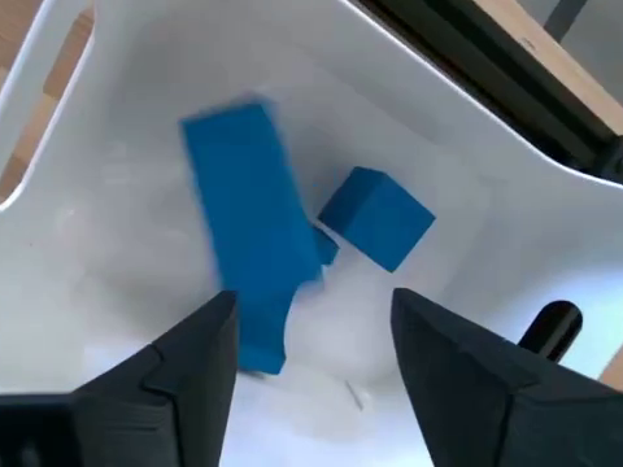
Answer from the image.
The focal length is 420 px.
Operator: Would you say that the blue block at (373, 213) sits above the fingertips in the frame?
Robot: Yes.
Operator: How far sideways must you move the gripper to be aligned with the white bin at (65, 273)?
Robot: Left: 10.2 cm.
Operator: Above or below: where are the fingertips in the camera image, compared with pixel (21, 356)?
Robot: Above.
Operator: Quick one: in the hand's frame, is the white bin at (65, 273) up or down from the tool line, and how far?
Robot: Down: 2.3 cm.
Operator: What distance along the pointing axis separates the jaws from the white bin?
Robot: Approx. 6.7 cm.
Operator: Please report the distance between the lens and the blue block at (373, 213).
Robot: Approx. 16.5 cm.
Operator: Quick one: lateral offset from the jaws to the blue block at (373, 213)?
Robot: Right: 2.6 cm.
